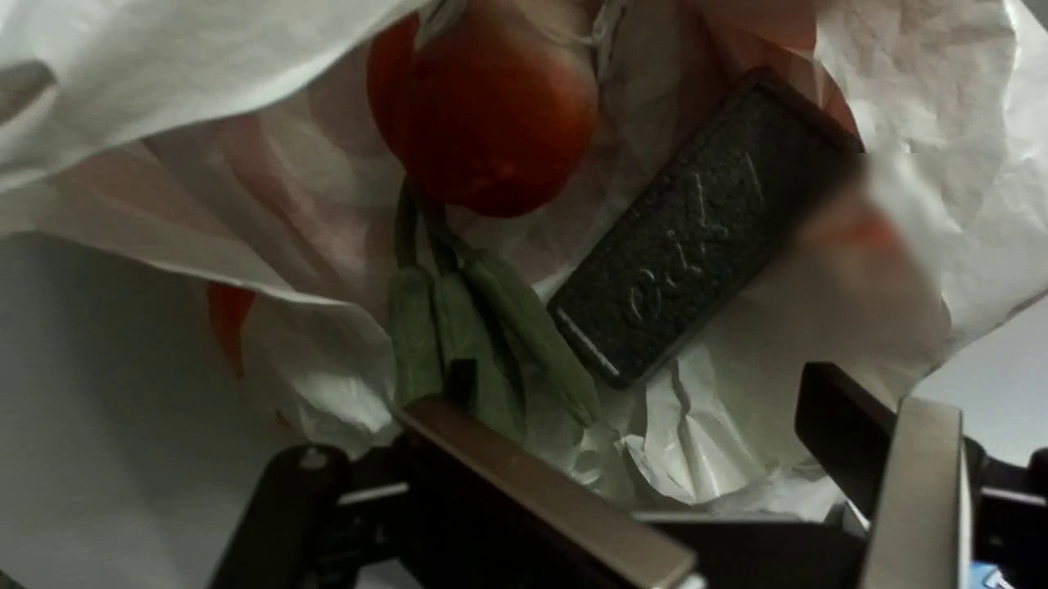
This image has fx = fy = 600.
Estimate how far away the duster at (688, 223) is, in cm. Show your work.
Physical span ≈ 5.4 cm
Edge pixels: (647, 186), (752, 281)
Span in pixels = sqrt((752 - 647)^2 + (281 - 186)^2) = 142 px
Distance from the camera = focal length * physical span / span in pixels = 600 * 5.4 / 142 = 22.8 cm
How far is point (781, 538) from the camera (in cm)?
9.1
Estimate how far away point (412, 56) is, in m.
0.177
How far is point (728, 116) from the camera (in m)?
0.218
